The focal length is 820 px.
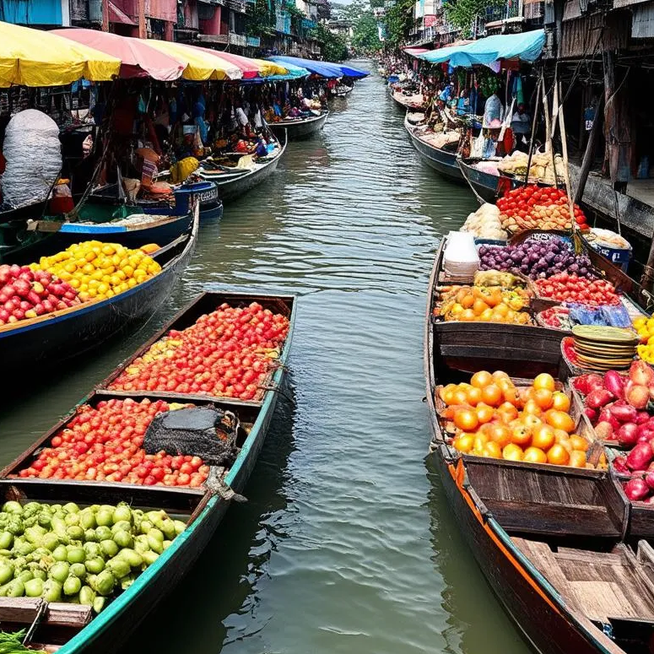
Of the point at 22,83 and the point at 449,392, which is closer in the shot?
the point at 449,392

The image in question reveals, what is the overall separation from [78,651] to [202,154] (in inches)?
659

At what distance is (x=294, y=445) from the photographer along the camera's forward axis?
724 centimetres

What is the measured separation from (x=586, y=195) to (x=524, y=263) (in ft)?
23.9

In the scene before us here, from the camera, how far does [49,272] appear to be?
812cm

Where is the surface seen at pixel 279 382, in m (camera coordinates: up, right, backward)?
(-0.46, -0.39, -6.67)

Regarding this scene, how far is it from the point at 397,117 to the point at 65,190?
3680 centimetres

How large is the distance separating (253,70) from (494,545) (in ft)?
50.0

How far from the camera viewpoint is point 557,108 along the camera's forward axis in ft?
46.1

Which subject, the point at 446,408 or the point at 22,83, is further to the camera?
the point at 22,83

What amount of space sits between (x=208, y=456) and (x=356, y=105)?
5533 cm

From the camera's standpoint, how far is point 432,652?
15.9 ft

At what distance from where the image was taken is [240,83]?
26.9 meters

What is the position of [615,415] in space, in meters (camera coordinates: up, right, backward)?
(-0.59, 1.93, -5.57)

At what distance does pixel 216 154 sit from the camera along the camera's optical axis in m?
21.1

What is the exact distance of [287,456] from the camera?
705 centimetres

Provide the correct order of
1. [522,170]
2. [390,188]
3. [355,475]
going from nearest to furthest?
[355,475]
[522,170]
[390,188]

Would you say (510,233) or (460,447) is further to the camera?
(510,233)

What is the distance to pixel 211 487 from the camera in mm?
4829

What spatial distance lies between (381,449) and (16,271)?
3.83 metres

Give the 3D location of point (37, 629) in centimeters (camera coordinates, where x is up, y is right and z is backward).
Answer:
(-135, -130, -362)

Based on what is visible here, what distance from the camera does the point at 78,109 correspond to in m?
28.9

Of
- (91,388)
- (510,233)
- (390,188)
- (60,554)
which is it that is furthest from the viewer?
(390,188)
